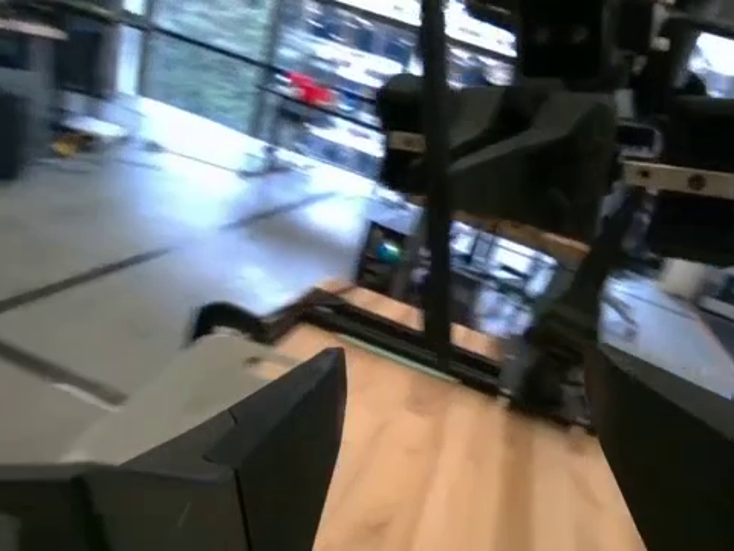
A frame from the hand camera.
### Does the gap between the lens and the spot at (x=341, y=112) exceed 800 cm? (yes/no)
No.

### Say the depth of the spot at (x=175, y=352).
183.6 cm.

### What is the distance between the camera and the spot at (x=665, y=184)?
19.0 cm.

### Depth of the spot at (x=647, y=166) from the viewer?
19.0 cm.

